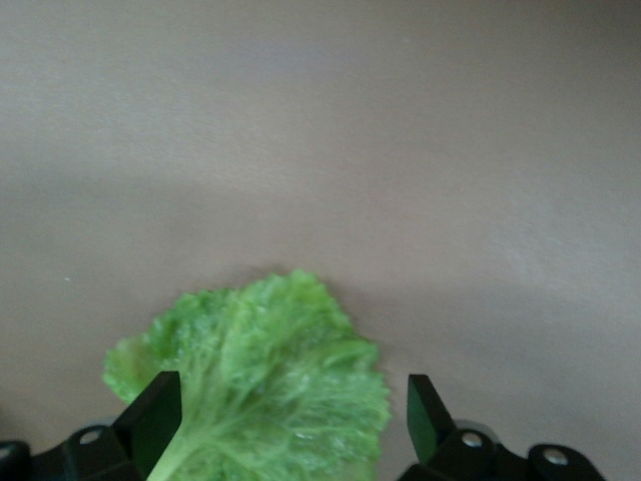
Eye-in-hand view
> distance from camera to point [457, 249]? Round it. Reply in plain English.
That's 18 centimetres.
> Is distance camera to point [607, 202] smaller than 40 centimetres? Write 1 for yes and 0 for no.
1
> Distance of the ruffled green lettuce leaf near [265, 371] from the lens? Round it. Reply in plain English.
It's roughly 17 centimetres from the lens.
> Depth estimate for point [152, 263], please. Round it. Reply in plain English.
18 centimetres.
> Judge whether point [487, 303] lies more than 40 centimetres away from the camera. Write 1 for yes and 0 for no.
0
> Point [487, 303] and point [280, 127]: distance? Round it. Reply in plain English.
Approximately 13 centimetres.
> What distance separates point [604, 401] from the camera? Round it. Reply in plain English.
Roughly 18 centimetres from the viewpoint.
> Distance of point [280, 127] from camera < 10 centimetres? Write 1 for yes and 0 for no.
0
